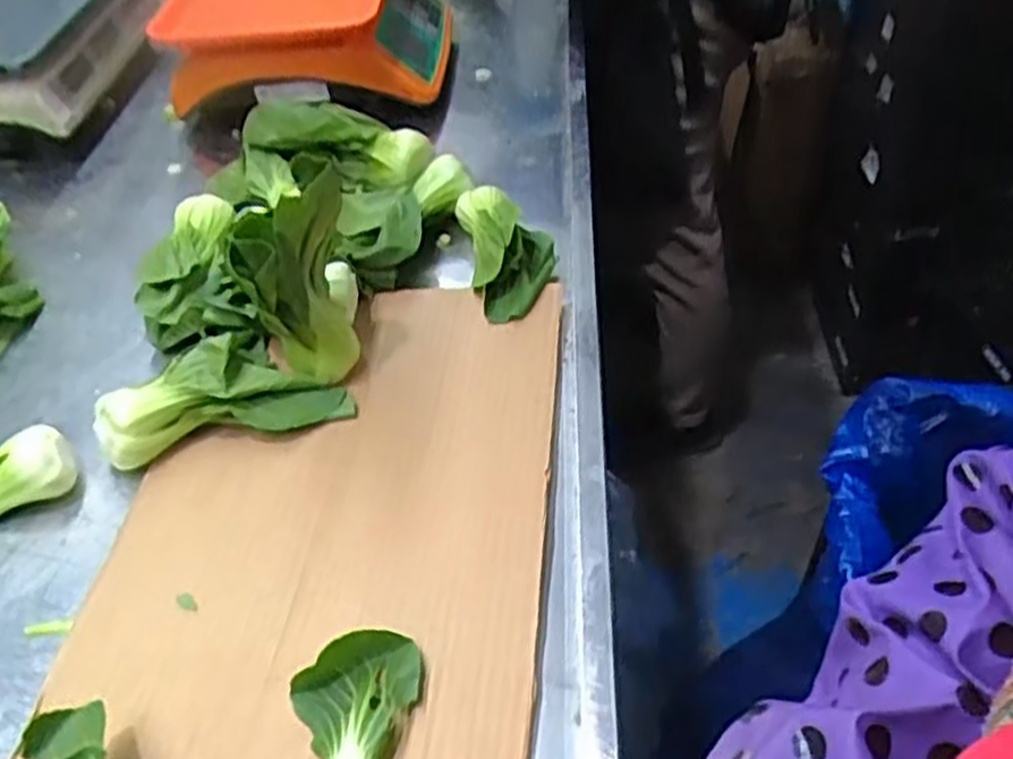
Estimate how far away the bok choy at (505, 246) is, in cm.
73.6
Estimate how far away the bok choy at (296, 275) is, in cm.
62.2
